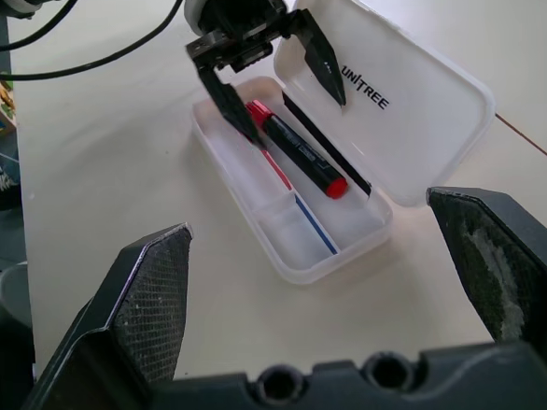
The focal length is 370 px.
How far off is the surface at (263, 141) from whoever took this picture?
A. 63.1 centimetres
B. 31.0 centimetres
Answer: B.
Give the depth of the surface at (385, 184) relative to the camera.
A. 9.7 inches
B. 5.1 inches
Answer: A.
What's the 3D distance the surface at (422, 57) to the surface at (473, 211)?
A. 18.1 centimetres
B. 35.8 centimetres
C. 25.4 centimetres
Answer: A.
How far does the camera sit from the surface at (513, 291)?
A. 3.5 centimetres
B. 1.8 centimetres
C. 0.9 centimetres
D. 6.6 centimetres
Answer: D.
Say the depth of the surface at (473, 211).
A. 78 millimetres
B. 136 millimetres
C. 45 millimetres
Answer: A.
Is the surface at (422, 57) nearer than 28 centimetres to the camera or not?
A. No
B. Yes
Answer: B.
